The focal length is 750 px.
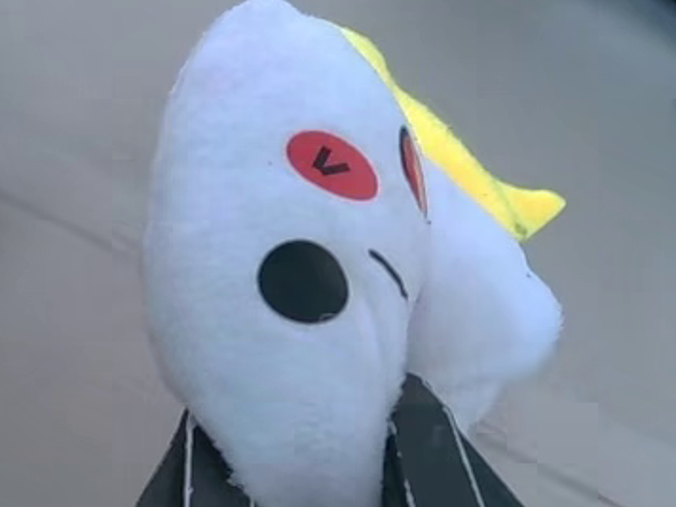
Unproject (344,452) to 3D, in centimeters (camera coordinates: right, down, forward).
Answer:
(0.1, 1.8, 6.8)

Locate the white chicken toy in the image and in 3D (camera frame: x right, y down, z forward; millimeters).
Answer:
(291, 291), at (-5, 4, 72)

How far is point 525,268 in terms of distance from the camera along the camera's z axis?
5.13 inches

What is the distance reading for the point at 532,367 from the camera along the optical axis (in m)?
0.125

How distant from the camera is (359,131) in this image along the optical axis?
93 millimetres

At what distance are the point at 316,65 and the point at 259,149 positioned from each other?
0.71 inches

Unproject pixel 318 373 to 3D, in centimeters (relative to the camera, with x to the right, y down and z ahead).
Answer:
(-0.2, 1.1, 6.9)

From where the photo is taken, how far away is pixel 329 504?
66 mm

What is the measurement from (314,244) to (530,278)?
63mm

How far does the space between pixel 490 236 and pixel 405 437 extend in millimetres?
60

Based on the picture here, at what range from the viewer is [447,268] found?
118 mm

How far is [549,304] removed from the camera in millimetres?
129

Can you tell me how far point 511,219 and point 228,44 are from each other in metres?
0.072

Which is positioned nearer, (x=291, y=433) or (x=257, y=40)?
(x=291, y=433)

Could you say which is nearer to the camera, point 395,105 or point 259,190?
point 259,190

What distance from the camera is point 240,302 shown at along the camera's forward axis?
7.0 centimetres

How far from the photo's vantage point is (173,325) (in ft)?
0.230
